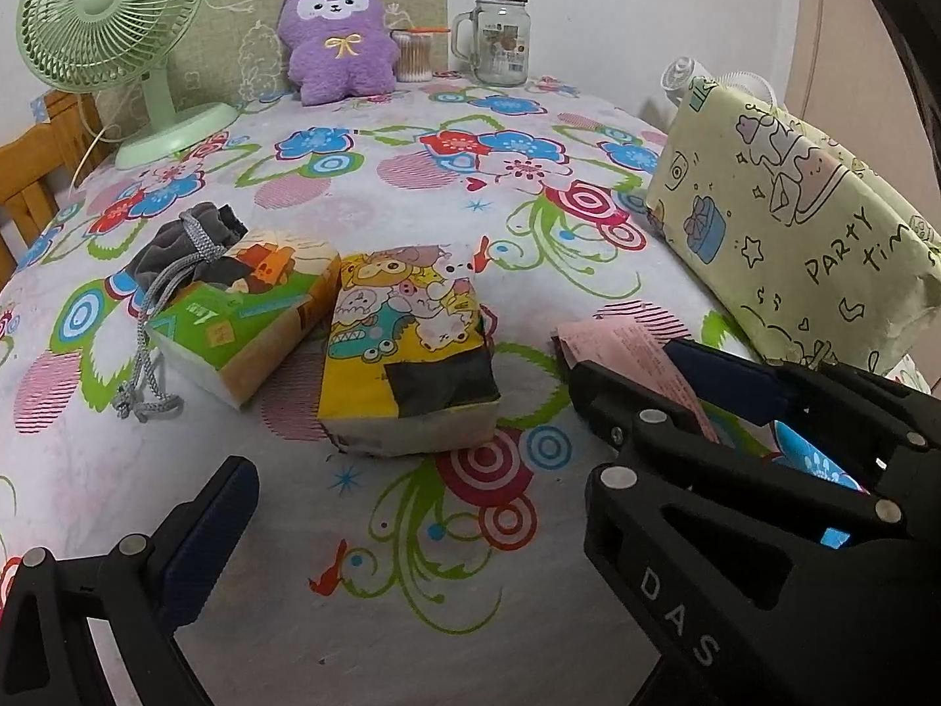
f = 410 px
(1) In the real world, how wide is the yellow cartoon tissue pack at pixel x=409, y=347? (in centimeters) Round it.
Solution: The width of the yellow cartoon tissue pack at pixel x=409, y=347 is 5 cm.
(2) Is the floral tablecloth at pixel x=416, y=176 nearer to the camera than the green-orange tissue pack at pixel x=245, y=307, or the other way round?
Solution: Out of the green-orange tissue pack at pixel x=245, y=307 and the floral tablecloth at pixel x=416, y=176, closest to the camera is the green-orange tissue pack.
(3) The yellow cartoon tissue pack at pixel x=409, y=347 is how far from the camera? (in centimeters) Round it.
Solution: In camera coordinates, the yellow cartoon tissue pack at pixel x=409, y=347 has a depth of 12 cm.
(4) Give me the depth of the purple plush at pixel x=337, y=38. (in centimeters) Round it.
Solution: The purple plush at pixel x=337, y=38 is at a depth of 38 cm.
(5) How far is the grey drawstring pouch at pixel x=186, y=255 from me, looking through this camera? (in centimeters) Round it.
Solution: From where the picture was taken, the grey drawstring pouch at pixel x=186, y=255 is about 16 cm away.
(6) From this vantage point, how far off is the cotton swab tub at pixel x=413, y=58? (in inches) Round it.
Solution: Along the camera's viewing axis, the cotton swab tub at pixel x=413, y=58 is 18 in out.
